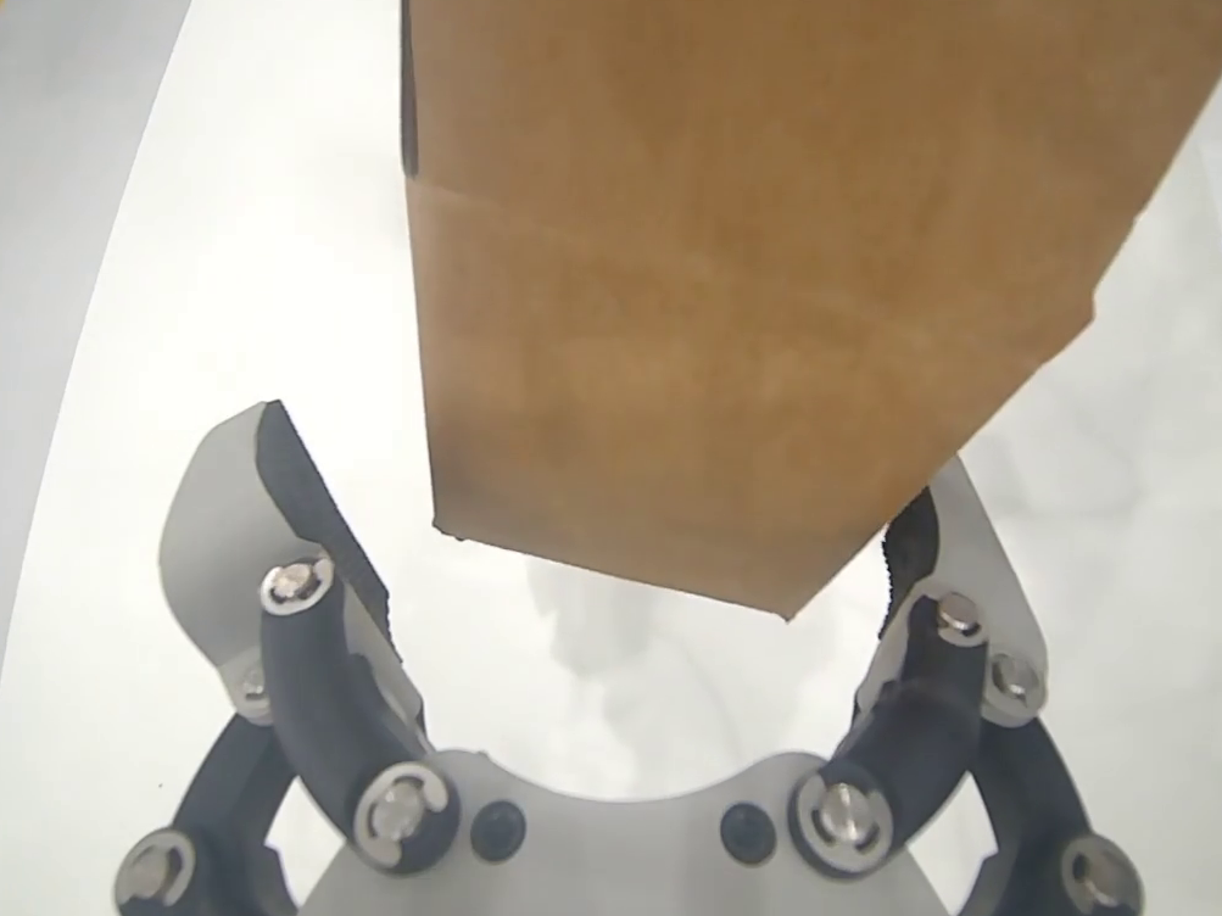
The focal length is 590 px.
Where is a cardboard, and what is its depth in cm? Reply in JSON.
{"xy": [787, 144], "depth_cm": 5.1}
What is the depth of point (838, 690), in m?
0.235
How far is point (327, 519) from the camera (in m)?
0.096
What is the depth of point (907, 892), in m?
0.053
